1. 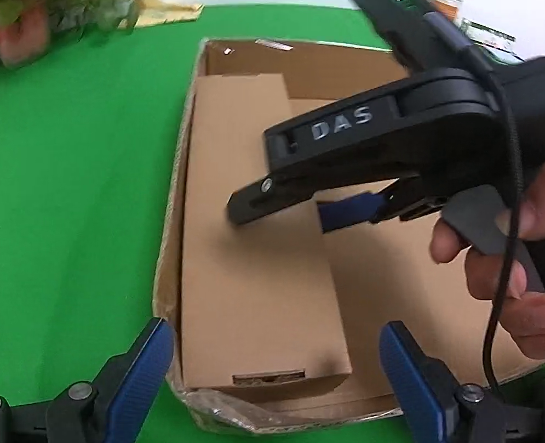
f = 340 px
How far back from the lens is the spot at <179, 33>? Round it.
About 0.57 metres.
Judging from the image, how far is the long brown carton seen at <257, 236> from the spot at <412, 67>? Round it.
0.12 metres or so.
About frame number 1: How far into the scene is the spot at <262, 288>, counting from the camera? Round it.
Depth: 0.17 metres.
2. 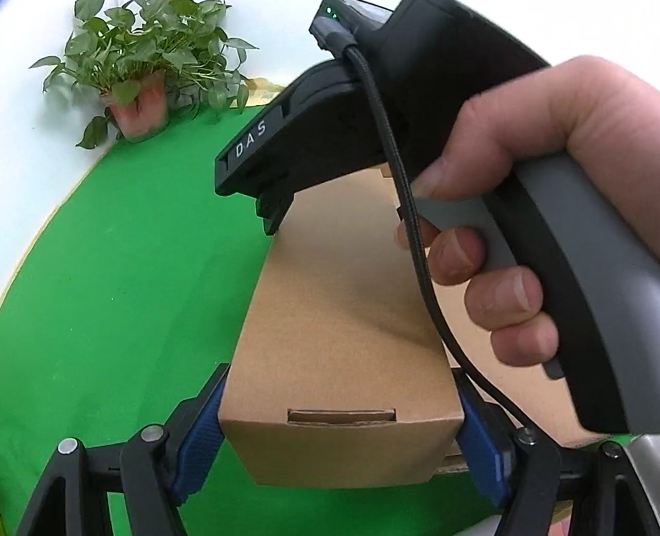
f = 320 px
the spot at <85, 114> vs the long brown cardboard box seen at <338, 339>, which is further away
The spot at <85, 114> lies farther out.
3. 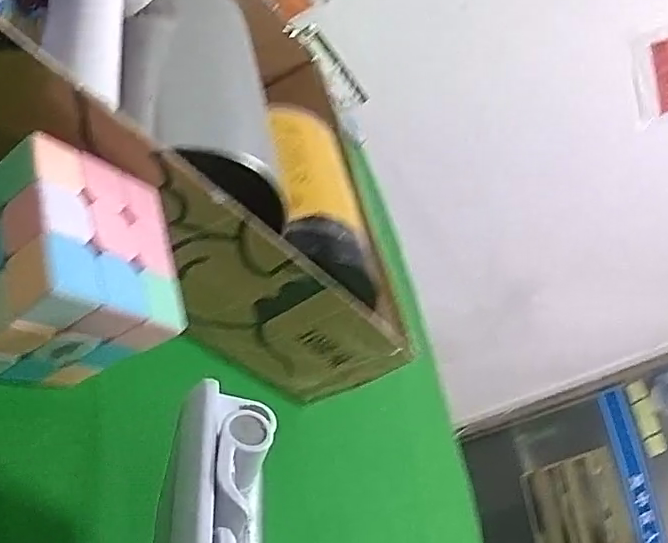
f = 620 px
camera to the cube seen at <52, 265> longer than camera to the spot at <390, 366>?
nope
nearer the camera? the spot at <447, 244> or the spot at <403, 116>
The spot at <403, 116> is nearer the lens.
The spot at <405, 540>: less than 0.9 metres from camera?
yep
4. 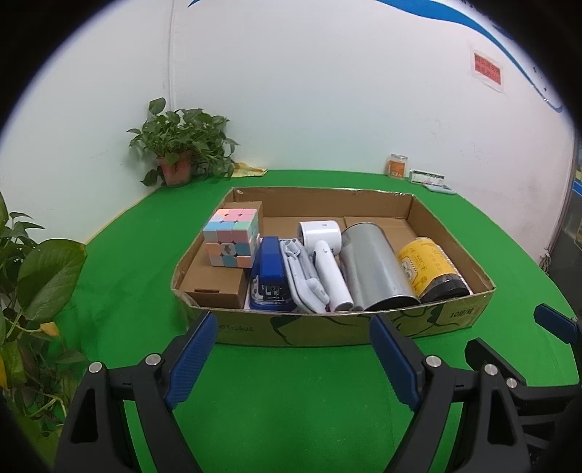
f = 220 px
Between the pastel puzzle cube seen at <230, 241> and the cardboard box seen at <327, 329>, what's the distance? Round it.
Close to 0.15 metres.
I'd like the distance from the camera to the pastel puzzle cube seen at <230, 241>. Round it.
Somewhere near 0.26 metres.
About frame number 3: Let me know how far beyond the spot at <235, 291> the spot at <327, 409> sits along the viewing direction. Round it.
It's 0.15 metres deeper.
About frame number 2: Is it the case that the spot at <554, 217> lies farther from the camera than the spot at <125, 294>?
nope
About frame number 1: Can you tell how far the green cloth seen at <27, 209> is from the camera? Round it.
Roughly 0.28 metres from the viewpoint.
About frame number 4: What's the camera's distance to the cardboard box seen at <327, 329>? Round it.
0.22 metres.
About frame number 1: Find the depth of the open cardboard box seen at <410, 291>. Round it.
I'd estimate 0.25 metres.
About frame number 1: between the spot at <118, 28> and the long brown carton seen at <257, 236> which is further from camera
I'd go with the spot at <118, 28>.
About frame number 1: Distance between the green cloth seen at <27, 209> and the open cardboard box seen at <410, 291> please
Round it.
About 0.37 metres, straight-line.
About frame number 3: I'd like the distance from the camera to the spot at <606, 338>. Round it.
About 2.14 metres.
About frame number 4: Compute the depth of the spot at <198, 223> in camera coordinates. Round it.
The camera is 0.55 metres from the spot at <198, 223>.
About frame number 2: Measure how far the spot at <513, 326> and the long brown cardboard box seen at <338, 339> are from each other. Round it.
Somewhere around 0.06 metres.
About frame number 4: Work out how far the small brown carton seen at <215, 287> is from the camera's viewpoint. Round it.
Roughly 0.25 metres.
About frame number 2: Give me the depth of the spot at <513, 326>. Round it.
0.08 metres or so.
